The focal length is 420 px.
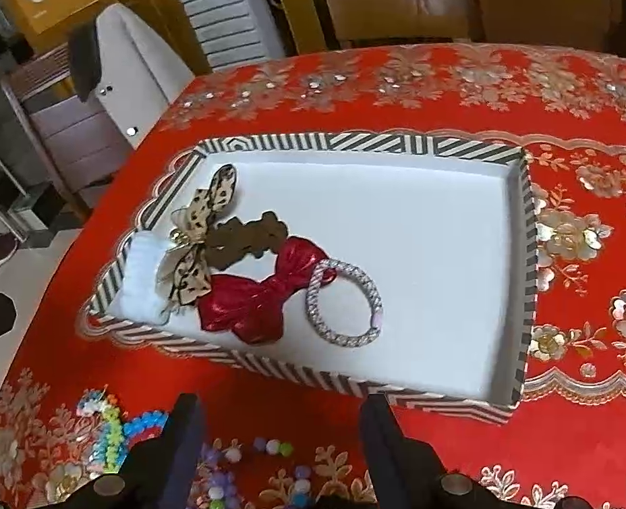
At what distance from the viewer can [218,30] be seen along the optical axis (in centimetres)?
104.6

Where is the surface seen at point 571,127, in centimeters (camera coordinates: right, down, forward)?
(28.5, -14.5, 38.0)

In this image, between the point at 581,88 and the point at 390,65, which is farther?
the point at 390,65

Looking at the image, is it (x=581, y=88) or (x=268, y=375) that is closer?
(x=268, y=375)

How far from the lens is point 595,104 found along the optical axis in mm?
403

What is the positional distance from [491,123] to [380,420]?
1.297 feet

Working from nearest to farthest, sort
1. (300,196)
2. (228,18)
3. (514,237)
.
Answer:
(514,237) < (300,196) < (228,18)

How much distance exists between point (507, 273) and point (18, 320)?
1.934m

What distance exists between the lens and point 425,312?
0.914 ft

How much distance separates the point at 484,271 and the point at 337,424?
0.152 m

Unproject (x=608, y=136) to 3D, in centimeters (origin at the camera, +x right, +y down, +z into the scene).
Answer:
(32.7, -13.9, 36.2)

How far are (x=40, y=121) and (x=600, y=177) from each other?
1.150m

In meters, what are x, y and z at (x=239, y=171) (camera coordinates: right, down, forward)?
(-0.077, -0.090, 0.436)

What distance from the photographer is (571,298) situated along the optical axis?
0.855 feet

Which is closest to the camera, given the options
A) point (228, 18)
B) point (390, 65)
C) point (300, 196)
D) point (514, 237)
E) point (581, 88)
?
point (514, 237)

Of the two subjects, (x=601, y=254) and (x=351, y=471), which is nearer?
(x=351, y=471)

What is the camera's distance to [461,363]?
0.249 metres

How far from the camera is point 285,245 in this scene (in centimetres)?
33.2

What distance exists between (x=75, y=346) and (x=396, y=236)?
0.998ft

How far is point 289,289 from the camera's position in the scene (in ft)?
0.982

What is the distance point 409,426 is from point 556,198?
0.239 m

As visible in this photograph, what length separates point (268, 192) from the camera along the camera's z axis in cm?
40.1

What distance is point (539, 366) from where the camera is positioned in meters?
0.236
